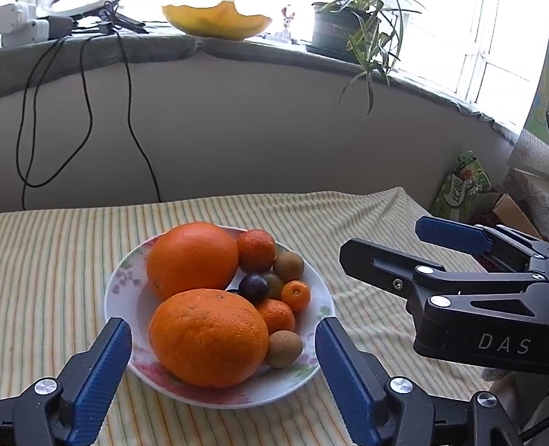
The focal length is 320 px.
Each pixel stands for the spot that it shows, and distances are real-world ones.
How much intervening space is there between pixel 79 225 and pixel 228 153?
11.59 inches

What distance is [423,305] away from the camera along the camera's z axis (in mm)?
101

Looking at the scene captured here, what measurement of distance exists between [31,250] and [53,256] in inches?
1.16

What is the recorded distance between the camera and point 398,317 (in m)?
0.300

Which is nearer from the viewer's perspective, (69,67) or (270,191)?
(69,67)

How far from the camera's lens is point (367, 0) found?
0.484m

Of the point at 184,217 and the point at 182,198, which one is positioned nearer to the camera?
the point at 184,217

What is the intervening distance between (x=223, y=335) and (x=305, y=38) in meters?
1.239

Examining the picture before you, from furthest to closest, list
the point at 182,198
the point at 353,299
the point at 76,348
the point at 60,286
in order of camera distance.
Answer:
the point at 182,198
the point at 353,299
the point at 60,286
the point at 76,348

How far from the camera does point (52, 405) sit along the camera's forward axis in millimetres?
57

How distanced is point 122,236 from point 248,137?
299mm

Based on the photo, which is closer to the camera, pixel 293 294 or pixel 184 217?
pixel 293 294

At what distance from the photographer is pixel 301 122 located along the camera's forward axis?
0.556 meters

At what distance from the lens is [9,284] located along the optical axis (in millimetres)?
214

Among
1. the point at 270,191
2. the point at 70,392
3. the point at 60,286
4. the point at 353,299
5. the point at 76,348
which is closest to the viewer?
the point at 70,392

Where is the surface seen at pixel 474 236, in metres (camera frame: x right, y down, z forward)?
(0.133, 0.007, 0.178)

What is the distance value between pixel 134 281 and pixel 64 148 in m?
0.300

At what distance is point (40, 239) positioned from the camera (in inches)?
10.56

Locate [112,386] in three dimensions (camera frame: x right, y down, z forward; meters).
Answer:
(-0.051, 0.053, 0.082)

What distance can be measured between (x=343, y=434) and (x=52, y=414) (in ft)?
0.662

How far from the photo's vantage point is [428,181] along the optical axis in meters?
0.803

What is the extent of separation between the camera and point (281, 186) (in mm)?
619

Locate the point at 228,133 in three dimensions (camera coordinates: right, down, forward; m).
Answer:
(-0.074, -0.151, 0.510)
